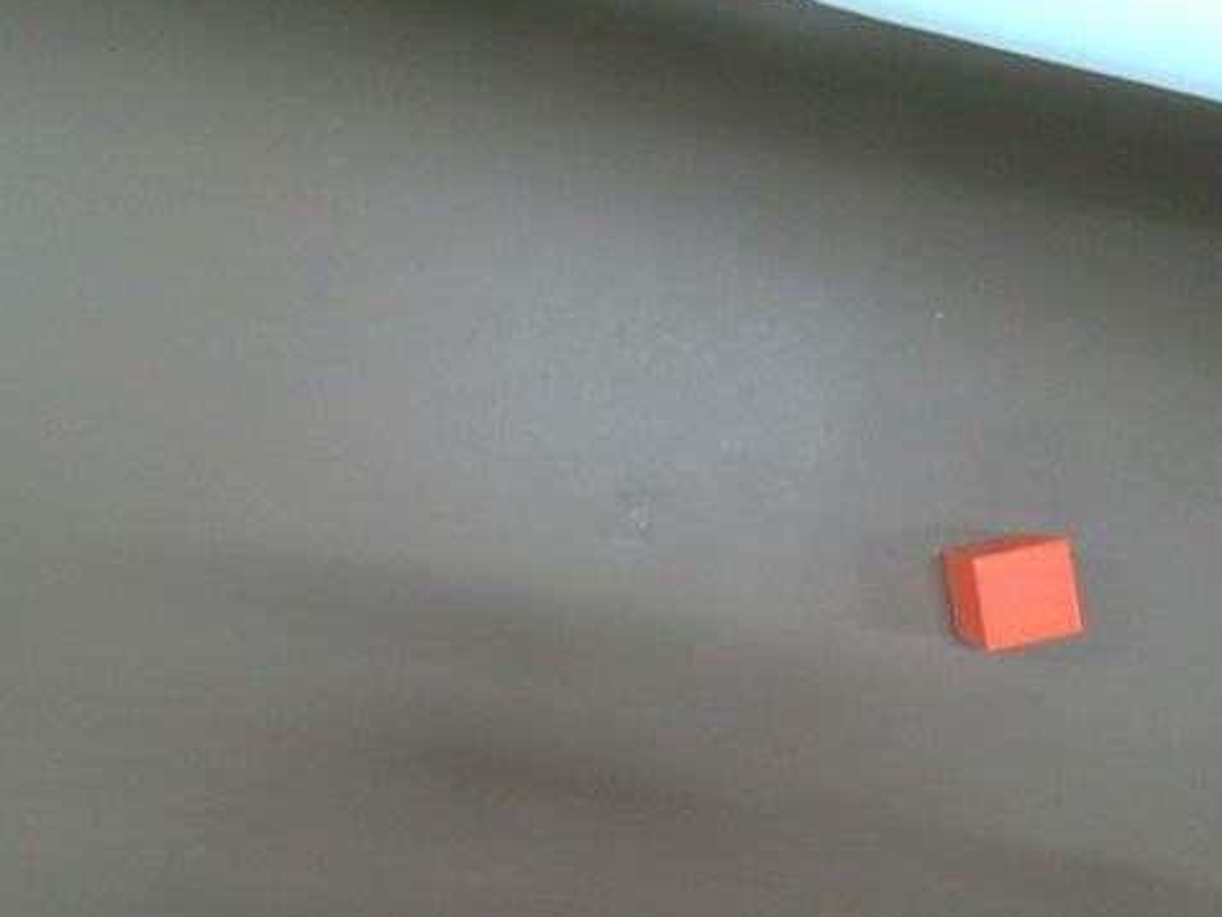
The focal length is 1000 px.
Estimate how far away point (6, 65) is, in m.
0.523
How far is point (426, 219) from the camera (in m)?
0.526
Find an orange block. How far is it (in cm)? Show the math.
Location: (1015, 595)
Edges: (950, 603), (1074, 581)
Size in pixels = sqrt((1074 - 950)^2 + (603 - 581)^2) = 126 px
Actual size: about 6.1 cm
Depth = focal length * actual size / size in pixels = 1000 * 6.1 / 126 = 48.4 cm
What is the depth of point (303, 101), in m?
0.520
